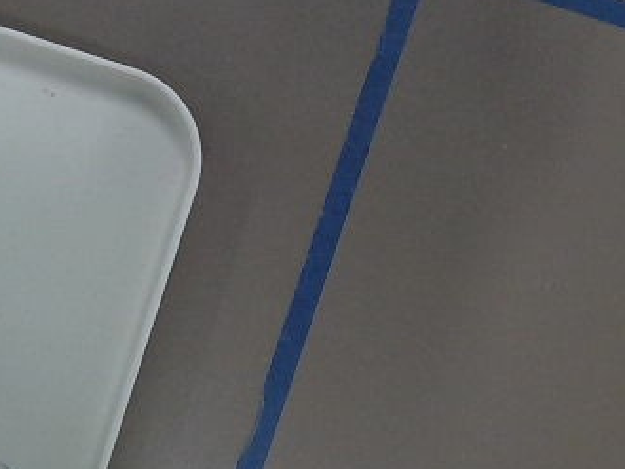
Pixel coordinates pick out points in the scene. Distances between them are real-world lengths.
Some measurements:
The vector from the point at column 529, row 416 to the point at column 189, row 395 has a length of 13 centimetres.
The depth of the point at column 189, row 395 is 34 centimetres.
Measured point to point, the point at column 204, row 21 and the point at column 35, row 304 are 13 centimetres apart.
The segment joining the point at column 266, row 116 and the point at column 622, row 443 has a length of 19 centimetres.
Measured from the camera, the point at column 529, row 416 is 35 centimetres away.
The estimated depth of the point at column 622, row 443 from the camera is 36 centimetres.
